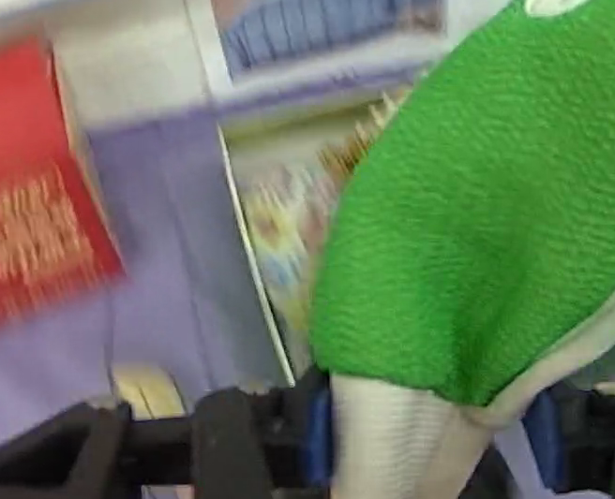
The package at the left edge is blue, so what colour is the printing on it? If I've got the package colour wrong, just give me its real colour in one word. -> Red
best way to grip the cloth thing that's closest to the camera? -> Pinch a fold of the fabric
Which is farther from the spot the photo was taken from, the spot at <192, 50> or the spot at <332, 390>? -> I'd go with the spot at <192, 50>.
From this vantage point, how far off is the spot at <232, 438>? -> Estimated at 9.2 cm.
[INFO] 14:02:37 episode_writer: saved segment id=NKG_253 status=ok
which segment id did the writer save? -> The saved segment id is NKG_253.
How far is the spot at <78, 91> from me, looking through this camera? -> It's roughly 48.5 cm from the lens.
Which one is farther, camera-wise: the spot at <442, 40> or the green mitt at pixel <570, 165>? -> The spot at <442, 40>, by depth.
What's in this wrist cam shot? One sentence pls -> A gripper is holding a green and white fabric item over a purple surface, with an open box, a red package and some other blurry things behind it.
